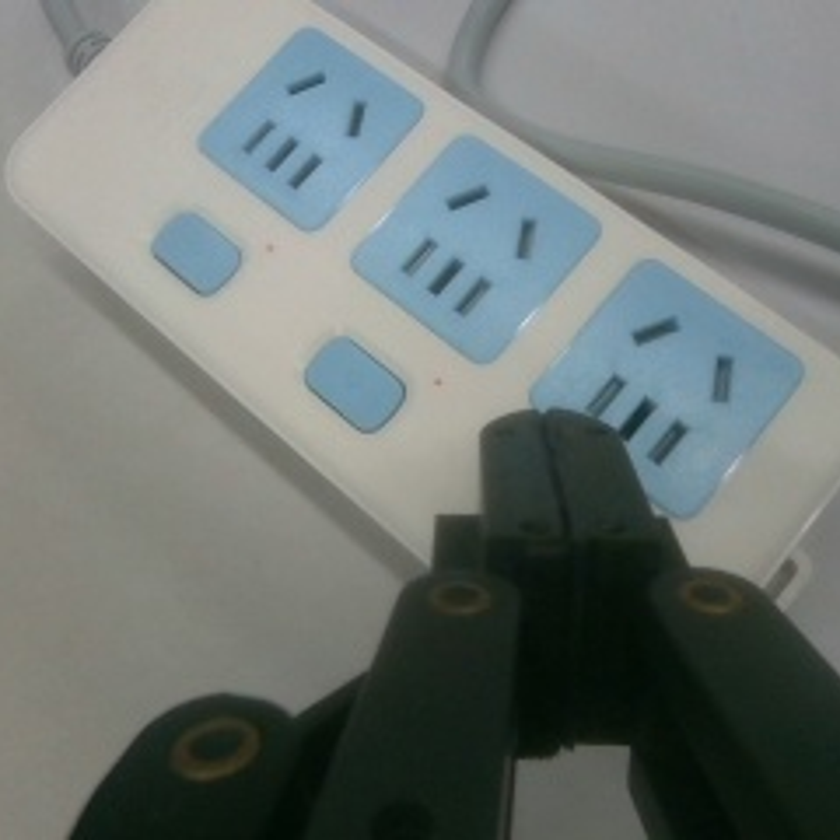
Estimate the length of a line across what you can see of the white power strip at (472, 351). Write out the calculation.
Physical span ≈ 17.4 cm
Opposite edges: (73, 85), (798, 568)
Span in pixels = √((798 - 73)² + (568 - 85)²) = 871 px
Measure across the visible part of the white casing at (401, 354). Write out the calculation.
Physical span ≈ 7.0 cm
Opposite edges: (320, 471), (540, 154)
Span in pixels = √((540 - 320)² + (471 - 154)²) = 386 px
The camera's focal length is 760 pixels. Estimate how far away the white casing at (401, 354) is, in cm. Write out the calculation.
Distance from the camera = focal length × physical span / span in pixels = 760 × 7.0 / 386 = 13.8 cm
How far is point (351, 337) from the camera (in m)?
0.136
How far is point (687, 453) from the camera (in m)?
0.125
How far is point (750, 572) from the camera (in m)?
0.120
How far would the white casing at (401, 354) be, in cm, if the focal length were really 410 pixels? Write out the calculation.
Distance from the camera = focal length × physical span / span in pixels = 410 × 7.0 / 386 = 7.4 cm
